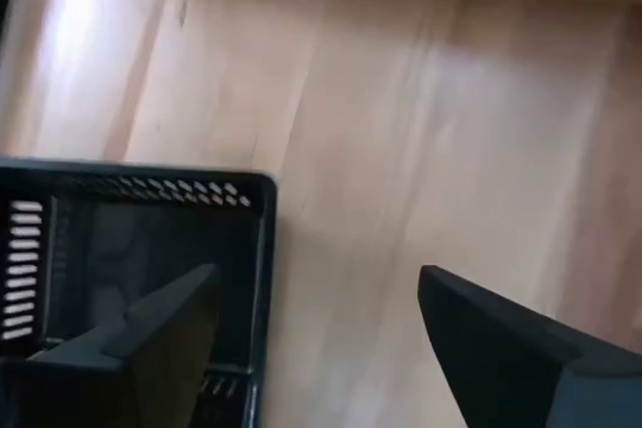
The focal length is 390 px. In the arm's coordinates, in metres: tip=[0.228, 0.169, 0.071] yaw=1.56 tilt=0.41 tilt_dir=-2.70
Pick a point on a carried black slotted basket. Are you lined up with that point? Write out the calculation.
Carried black slotted basket: at (63, 237)
Where the gripper would land: (344, 257)
Offset right in the picture ~ -0.160 m
Offset up in the picture ~ 0.009 m
Picture right, in the arm's axes = (cos(yaw), sin(yaw)) = (cos(1.56), sin(1.56)) = (0.011, 1.000)
Picture up, in the arm's axes = (-sin(yaw), cos(yaw)) = (-1.000, 0.011)
Move = offset right * picture right + offset up * picture up = -0.160 * (0.011, 1.000) + 0.009 * (-1.000, 0.011) = (-0.011, -0.160) m
Target = tip + move = (0.228, 0.169) + (-0.011, -0.160) = (0.217, 0.009) m
Distance to move = sqrt((-0.011)**2 + (-0.160)**2) = 0.160 m
Lined up (within 0.02 m)? 0.160 >= 0.02, so no
